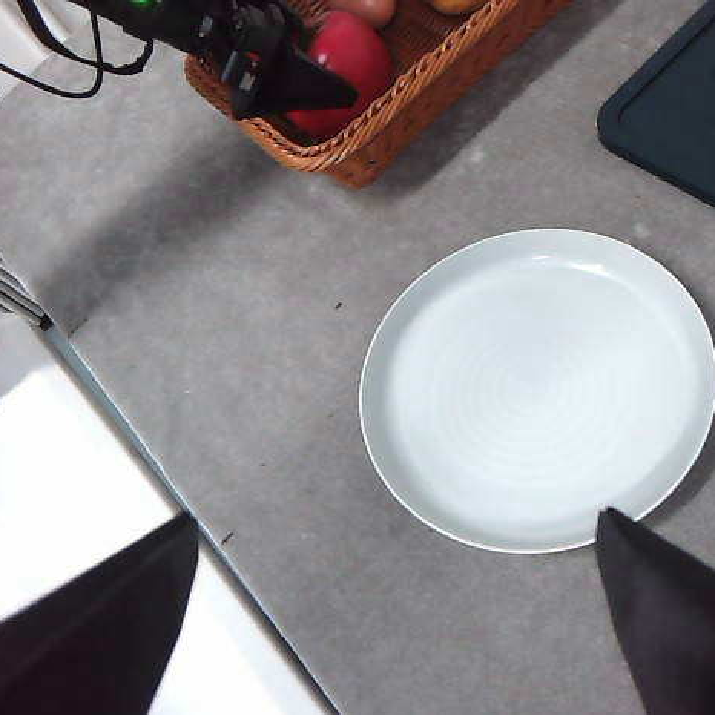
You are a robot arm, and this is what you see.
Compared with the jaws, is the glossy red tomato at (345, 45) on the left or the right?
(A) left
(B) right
(A)
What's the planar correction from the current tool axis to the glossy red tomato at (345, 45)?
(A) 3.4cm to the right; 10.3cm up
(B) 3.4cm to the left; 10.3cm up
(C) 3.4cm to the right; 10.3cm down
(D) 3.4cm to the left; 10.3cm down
(B)
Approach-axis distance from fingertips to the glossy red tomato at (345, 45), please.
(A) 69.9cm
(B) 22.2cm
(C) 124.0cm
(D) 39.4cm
(D)
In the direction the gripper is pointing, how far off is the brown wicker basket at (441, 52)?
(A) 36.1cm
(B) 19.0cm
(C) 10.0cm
(A)
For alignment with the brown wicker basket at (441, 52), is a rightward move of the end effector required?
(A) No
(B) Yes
(B)
